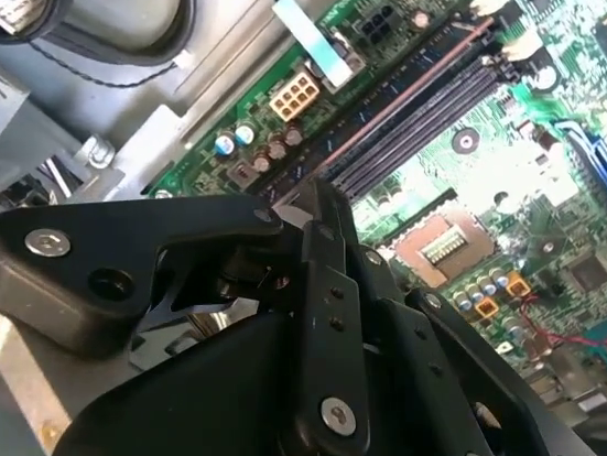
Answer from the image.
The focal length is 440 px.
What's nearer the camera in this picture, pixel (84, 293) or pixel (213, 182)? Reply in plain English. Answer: From the camera's viewpoint, the closer of pixel (84, 293) and pixel (213, 182) is pixel (84, 293).
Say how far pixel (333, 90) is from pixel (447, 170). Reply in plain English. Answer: As the crow flies, pixel (333, 90) to pixel (447, 170) is 6.6 cm.
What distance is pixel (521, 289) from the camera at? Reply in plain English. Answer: The depth of pixel (521, 289) is 22.3 cm.
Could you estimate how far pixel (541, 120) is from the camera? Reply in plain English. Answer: Seen from the camera, pixel (541, 120) lies at a depth of 18.4 cm.
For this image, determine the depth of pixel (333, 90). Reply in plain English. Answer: The camera is separated from pixel (333, 90) by 17.2 cm.
